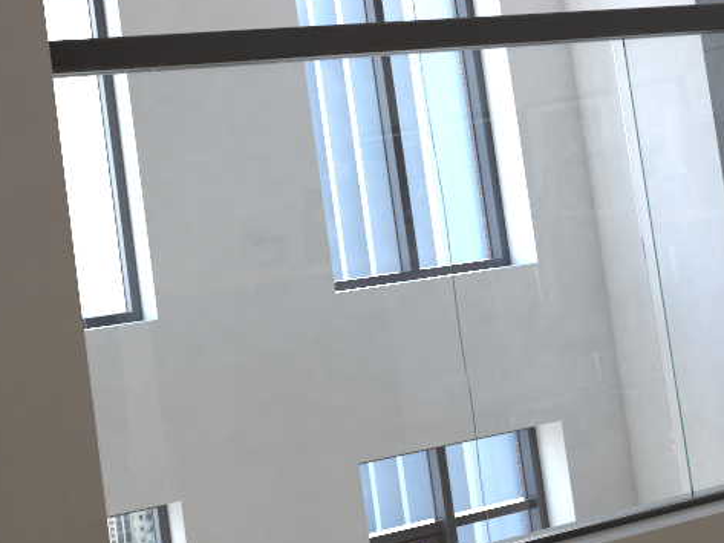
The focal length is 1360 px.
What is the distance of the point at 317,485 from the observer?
2171mm

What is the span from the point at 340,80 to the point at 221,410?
56cm

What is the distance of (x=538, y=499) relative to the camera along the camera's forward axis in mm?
2309

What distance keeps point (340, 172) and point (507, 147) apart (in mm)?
312

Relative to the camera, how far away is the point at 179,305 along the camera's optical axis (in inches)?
82.9

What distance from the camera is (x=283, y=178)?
2.18 metres

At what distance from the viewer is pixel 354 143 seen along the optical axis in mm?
2220

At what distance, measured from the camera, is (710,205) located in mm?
2473

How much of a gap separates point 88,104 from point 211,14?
18.1 feet

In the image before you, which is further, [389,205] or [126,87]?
[389,205]

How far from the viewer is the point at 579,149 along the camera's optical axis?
2375 millimetres

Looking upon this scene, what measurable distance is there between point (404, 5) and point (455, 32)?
625cm

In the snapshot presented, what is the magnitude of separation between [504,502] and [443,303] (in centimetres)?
35

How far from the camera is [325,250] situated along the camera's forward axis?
2.19 metres

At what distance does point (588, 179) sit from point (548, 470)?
0.51 m

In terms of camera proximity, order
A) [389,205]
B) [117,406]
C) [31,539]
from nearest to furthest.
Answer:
[31,539] → [117,406] → [389,205]

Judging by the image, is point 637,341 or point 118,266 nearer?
point 118,266

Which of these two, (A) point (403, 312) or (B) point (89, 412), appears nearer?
(B) point (89, 412)

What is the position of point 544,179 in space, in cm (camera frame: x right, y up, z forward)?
(32, 16, 235)

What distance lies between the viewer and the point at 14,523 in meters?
1.91

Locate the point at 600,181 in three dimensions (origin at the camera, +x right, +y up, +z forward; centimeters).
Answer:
(42, 16, 239)

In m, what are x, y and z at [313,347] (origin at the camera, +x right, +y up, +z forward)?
(-0.08, -0.12, 2.18)

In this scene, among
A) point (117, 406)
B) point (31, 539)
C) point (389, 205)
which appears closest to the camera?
point (31, 539)
